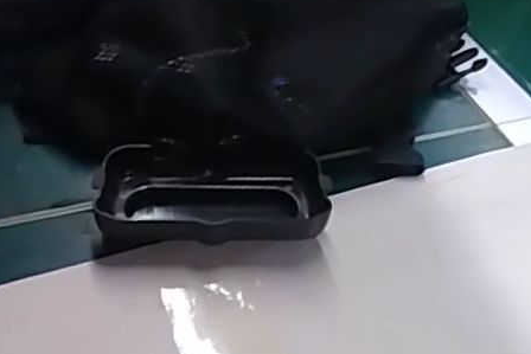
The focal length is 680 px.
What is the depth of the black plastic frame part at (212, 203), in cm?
34.3
